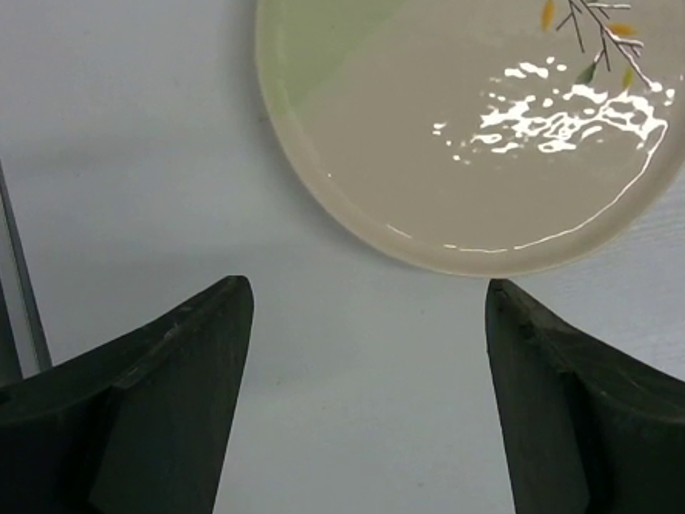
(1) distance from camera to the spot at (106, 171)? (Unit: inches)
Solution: Around 11.6 inches
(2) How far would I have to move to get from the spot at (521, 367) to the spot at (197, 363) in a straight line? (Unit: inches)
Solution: Around 2.4 inches
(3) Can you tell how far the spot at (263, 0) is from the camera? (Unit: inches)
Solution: Around 10.1 inches
